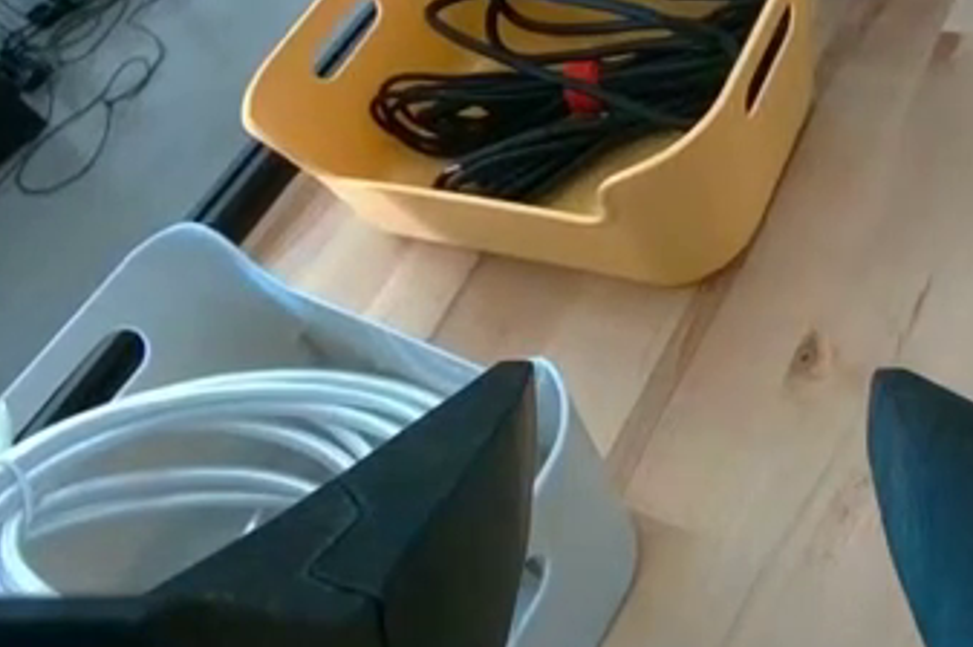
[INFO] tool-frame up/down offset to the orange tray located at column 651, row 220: 4.0 cm down
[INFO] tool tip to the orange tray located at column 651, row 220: 19.3 cm
